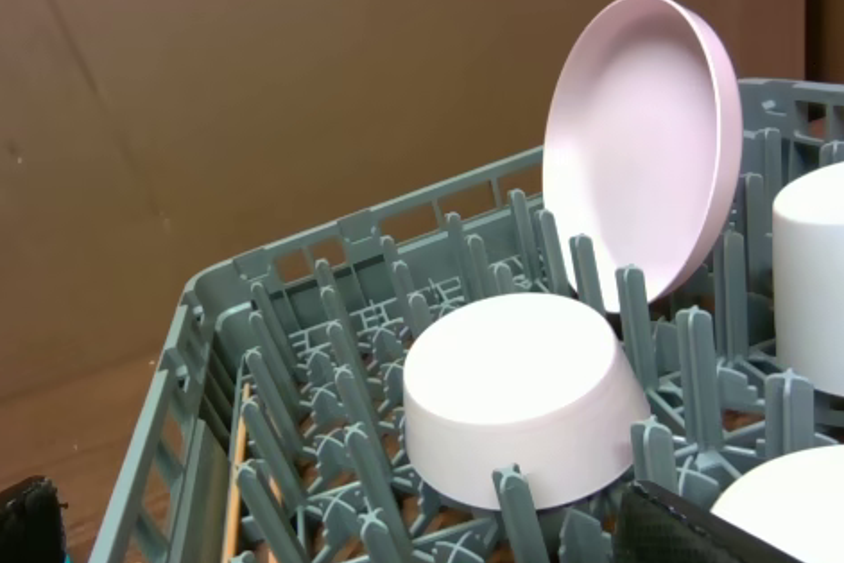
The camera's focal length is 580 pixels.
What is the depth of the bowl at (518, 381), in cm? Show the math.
True size ≈ 10.7 cm
Edges: (404, 400), (645, 400)
Apparent size = 645 - 404 = 241 px
Distance from the camera = focal length × true size / apparent size = 580 × 10.7 / 241 = 25.8 cm
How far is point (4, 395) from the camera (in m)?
0.667
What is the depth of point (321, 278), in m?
0.441
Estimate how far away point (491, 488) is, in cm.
24.7
